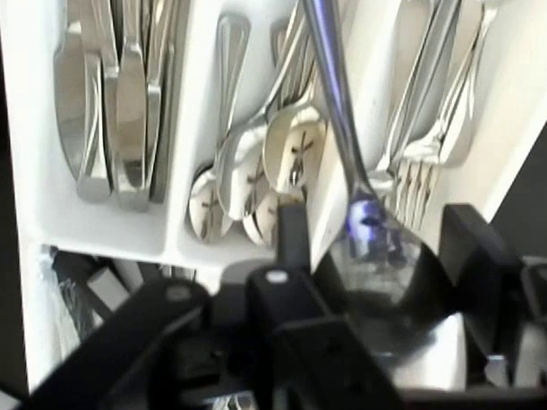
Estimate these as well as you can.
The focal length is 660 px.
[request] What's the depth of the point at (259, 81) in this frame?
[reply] Estimated at 384 millimeters.
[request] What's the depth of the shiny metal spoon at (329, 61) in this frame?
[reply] Estimated at 160 millimeters.
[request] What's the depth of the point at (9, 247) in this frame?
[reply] Estimated at 497 millimeters.
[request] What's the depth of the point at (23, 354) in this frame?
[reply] Estimated at 583 millimeters.
